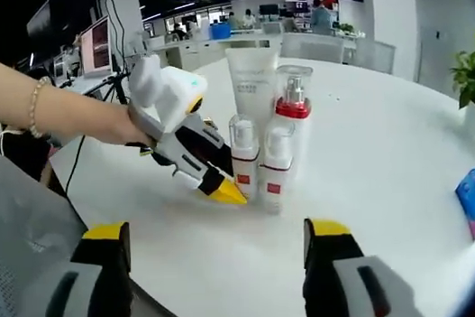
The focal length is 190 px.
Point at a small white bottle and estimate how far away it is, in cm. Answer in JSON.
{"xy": [245, 147], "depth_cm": 19.4}
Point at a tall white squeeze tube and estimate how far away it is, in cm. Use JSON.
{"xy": [252, 66], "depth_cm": 19.5}
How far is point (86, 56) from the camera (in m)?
0.682
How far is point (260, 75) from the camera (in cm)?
19.5
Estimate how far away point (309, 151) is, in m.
0.311
